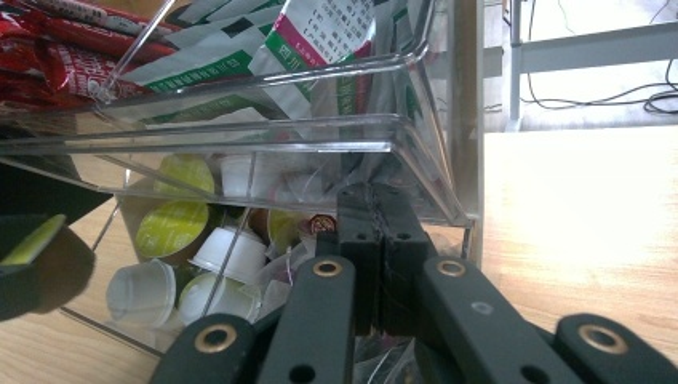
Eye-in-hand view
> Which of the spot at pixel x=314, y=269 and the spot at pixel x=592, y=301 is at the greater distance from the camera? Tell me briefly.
The spot at pixel x=592, y=301 lies farther out.
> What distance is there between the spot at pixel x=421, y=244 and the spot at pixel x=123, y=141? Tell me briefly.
Approximately 0.142 metres.
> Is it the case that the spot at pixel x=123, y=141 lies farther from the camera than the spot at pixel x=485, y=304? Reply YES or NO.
YES
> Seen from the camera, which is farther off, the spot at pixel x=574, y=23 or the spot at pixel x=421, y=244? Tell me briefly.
That's the spot at pixel x=574, y=23.
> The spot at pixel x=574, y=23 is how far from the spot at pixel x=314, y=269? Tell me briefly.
roughly 2.355 metres
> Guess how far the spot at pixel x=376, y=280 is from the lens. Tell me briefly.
0.082 metres, roughly.
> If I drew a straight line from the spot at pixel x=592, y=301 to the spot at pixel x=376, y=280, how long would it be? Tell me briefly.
Estimated: 0.225 metres.
